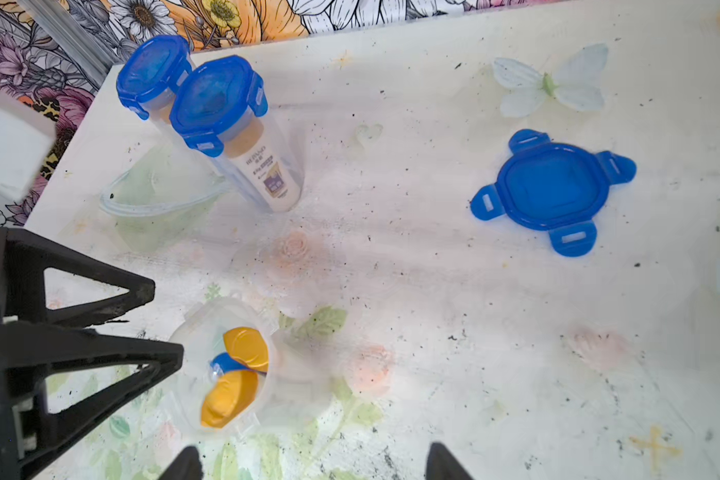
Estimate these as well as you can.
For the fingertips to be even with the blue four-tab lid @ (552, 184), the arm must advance 250mm.
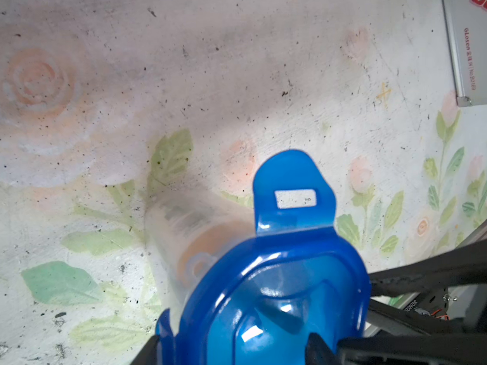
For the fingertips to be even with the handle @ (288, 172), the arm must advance 26mm.
